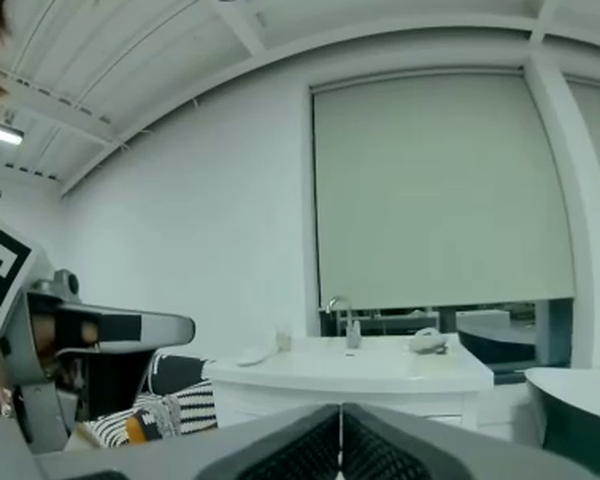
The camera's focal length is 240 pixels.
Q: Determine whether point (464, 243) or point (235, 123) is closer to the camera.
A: point (464, 243)
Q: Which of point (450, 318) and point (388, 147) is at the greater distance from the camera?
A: point (388, 147)
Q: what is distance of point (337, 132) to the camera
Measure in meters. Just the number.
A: 1.57
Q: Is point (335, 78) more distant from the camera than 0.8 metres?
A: Yes.
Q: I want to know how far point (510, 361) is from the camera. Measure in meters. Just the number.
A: 1.23
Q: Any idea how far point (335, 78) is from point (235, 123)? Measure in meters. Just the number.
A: 0.77
